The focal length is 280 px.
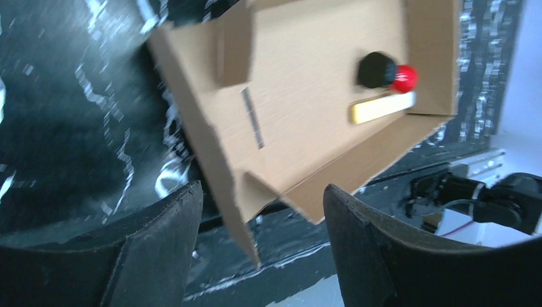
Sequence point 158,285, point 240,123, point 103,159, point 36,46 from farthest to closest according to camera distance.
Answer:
point 240,123, point 103,159, point 36,46, point 158,285

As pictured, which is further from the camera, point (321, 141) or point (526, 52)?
point (526, 52)

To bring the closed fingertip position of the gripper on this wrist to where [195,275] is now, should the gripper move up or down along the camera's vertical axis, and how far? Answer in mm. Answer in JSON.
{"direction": "down", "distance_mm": 97}

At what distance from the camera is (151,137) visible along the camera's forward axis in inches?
8.48

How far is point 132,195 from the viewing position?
216 millimetres

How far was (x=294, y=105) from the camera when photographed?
11.22 inches

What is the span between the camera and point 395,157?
12.22 inches

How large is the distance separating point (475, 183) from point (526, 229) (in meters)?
0.091

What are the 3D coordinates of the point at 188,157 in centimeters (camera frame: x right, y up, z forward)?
(-6.6, -0.1, 23.5)

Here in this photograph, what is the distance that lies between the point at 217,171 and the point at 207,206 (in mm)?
53

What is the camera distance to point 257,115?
0.865 feet

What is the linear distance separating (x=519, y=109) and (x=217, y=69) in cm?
71.9

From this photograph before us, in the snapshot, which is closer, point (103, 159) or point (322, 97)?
point (103, 159)

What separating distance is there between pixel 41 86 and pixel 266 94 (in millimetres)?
170

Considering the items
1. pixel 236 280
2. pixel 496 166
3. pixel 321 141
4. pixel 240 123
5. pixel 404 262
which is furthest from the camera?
pixel 496 166

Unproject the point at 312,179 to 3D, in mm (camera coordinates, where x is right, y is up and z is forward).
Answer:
(52, -26, 309)

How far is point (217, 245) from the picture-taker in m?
0.272

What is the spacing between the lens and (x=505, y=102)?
0.616 m

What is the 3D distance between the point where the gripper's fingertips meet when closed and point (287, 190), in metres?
0.153

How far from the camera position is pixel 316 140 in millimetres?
313

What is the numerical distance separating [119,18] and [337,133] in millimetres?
243

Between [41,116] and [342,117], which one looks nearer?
[41,116]

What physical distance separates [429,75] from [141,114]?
35.4cm

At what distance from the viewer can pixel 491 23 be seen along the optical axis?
0.495 metres

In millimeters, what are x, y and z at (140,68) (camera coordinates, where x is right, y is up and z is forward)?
(-92, 64, 201)

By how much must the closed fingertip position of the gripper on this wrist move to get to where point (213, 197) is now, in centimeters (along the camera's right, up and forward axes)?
(-4.6, -2.0, 10.6)

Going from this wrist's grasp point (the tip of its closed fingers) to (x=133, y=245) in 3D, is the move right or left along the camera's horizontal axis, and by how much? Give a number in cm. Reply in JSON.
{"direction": "left", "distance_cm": 3.3}
